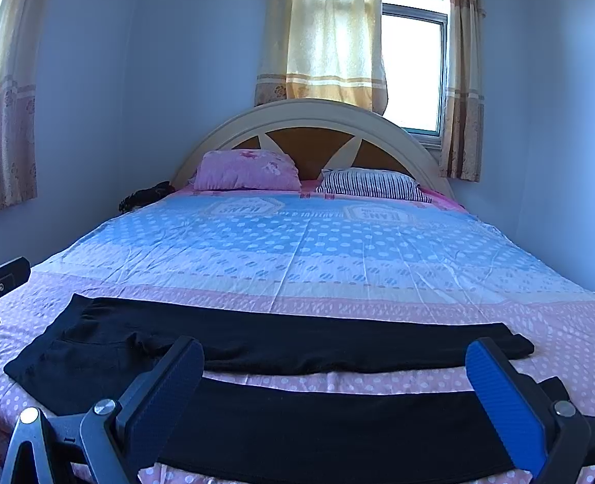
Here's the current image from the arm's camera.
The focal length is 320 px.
Operator: Along the viewing direction, how far away is the point at 330,344? Report lengths in millimeters. A rough figure will do. Don't use digits.
Robot: four hundred fifty-three millimetres
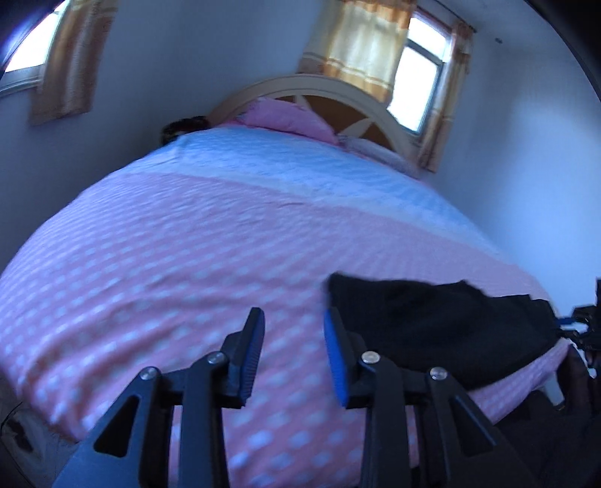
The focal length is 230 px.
Operator: Along the viewing direction, how far away is the point at 211,81? Report lengths in millimeters. A rough figure will do. Don't use digits.
Robot: one thousand three hundred fifty-four millimetres
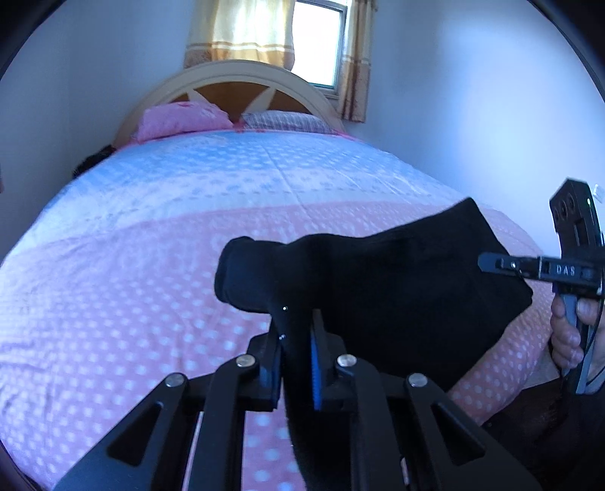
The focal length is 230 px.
Operator: Along the viewing direction, how far away is the point at 283,447? Report lengths in millimeters. A rough figure will do. Don't use digits.
Robot: one hundred thirty millimetres
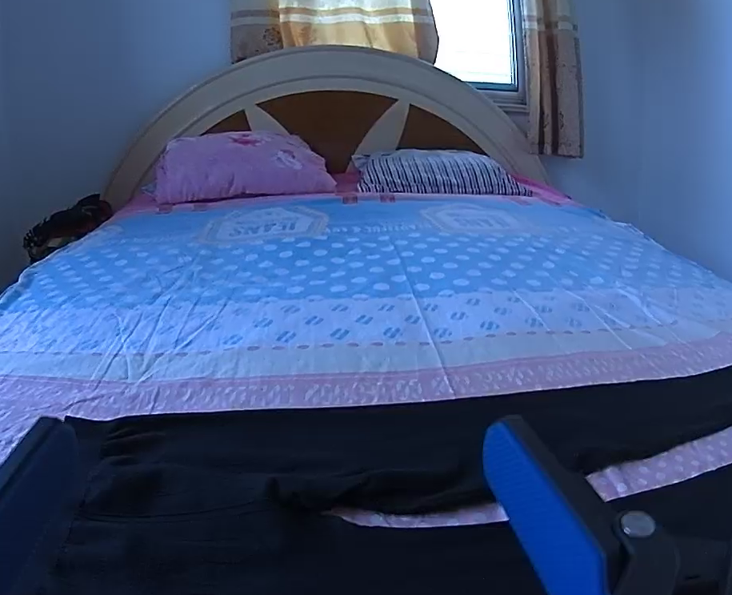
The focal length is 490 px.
Operator: Along the viewing direction, how far away is the point at 11,186? Report lengths in millimeters. A rough figure will do. Don't use digits.
Robot: one thousand seven hundred thirty-two millimetres
